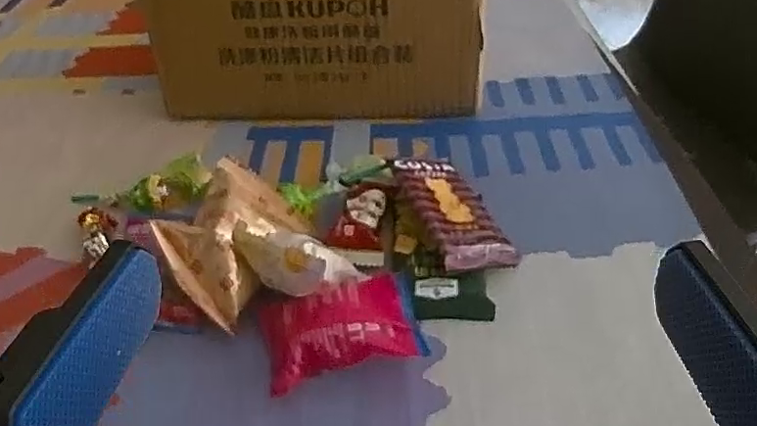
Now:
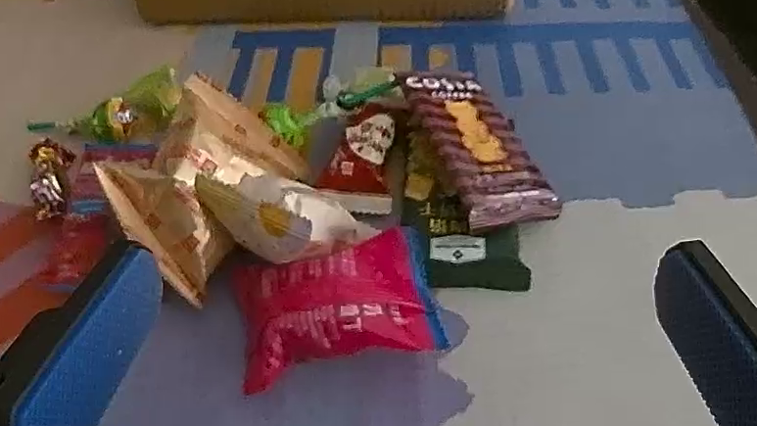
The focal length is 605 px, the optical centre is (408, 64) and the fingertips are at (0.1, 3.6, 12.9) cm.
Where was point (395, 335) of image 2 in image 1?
[391, 346]
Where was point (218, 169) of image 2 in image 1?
[249, 227]
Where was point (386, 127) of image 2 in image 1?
[378, 199]
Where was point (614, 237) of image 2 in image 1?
[564, 280]
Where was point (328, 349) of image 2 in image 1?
[338, 359]
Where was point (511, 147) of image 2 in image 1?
[478, 212]
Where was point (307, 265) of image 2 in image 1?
[320, 296]
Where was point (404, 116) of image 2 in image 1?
[393, 191]
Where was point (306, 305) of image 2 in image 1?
[320, 324]
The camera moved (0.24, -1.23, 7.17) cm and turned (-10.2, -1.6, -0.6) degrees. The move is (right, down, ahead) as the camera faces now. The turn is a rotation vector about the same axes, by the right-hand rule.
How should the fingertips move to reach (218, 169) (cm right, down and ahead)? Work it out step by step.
Match in image 1: (249, 227)
Lens distortion: too large to triangulate
Estimated depth: about 22.2 cm
Right of the camera: about -7.3 cm
Down from the camera: about 4.0 cm
From the fingertips = (right, down, depth) - fingertips = (-7.3, 4.0, 22.2) - (0.1, 3.6, 12.9) = (-7.4, 0.4, 9.3) cm
Would the fingertips close on that exact spot? no
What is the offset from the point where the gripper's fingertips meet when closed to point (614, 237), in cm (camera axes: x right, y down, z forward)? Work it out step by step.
Match in image 1: (564, 280)
Lens distortion: too large to triangulate
Estimated depth: about 23.4 cm
Right of the camera: about 8.5 cm
Down from the camera: about 7.2 cm
From the fingertips = (right, down, depth) - fingertips = (8.5, 7.2, 23.4) - (0.1, 3.6, 12.9) = (8.4, 3.6, 10.5) cm
Would the fingertips close on that exact spot? no
